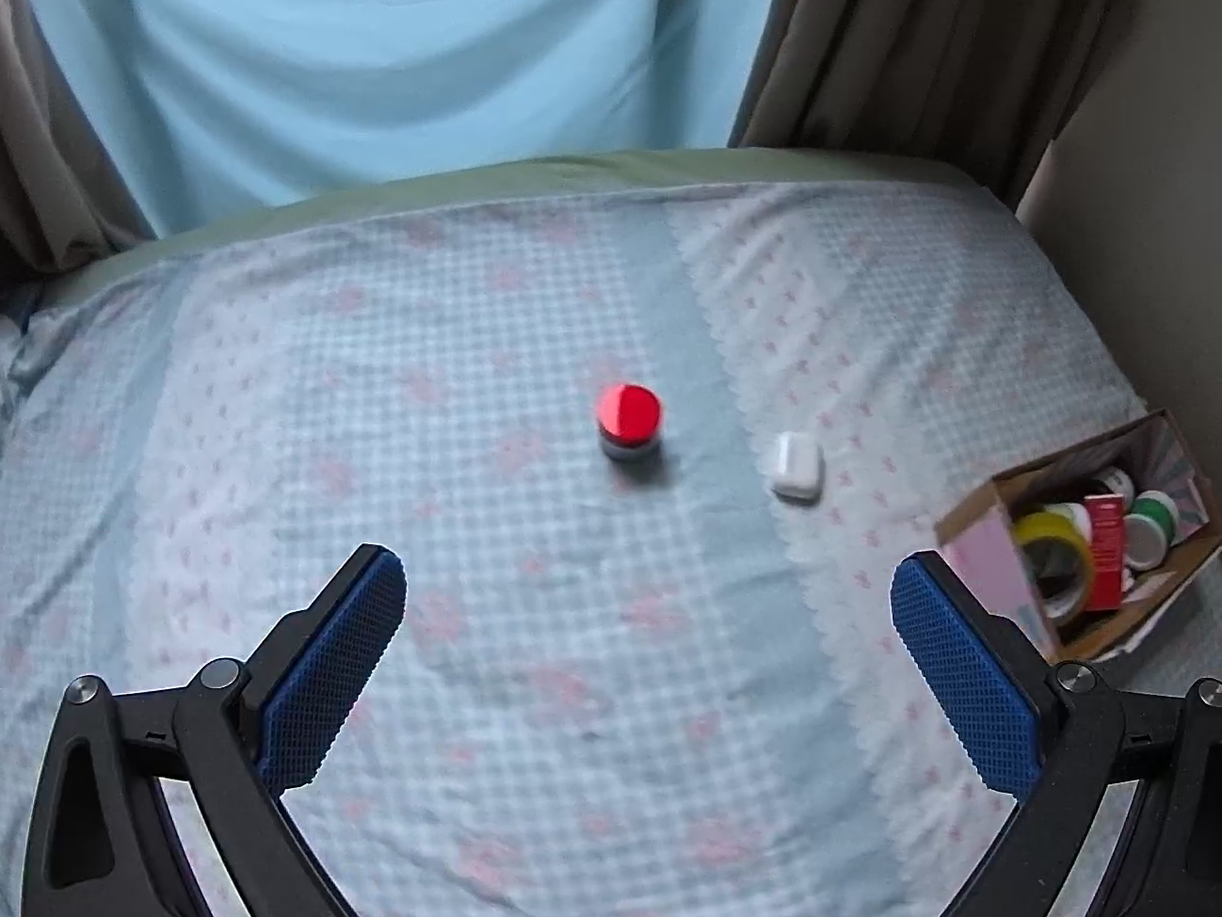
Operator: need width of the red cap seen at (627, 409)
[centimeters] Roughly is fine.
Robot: 5 centimeters
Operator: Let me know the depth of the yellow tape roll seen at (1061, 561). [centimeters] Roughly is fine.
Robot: 39 centimeters
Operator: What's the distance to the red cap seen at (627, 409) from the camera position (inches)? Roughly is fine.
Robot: 19 inches
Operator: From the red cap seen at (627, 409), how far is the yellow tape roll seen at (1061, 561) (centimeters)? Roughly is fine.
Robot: 40 centimeters
